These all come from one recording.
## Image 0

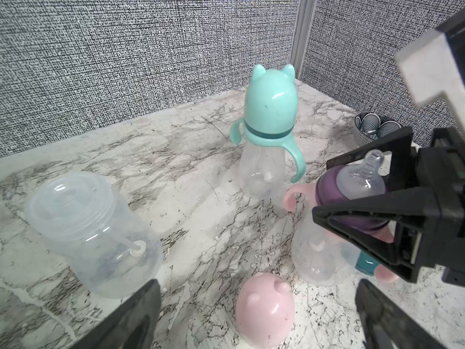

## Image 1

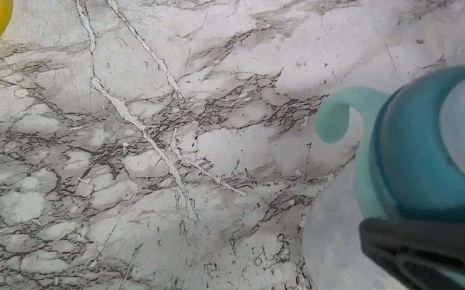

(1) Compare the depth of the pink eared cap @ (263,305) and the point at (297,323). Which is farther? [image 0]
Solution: The point at (297,323)
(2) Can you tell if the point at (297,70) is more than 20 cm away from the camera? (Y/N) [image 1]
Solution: Y
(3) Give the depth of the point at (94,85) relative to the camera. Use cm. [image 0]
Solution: 43.3 cm
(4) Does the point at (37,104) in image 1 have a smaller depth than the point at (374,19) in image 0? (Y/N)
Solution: Y
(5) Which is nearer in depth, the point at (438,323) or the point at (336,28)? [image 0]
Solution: The point at (438,323)
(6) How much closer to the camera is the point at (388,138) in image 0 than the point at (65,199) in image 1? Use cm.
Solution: 7.9 cm
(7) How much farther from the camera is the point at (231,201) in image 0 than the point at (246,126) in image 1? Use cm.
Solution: 6.5 cm
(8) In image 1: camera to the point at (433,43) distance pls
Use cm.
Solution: 29.2 cm
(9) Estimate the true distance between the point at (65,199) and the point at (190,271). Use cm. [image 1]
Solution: 10.0 cm
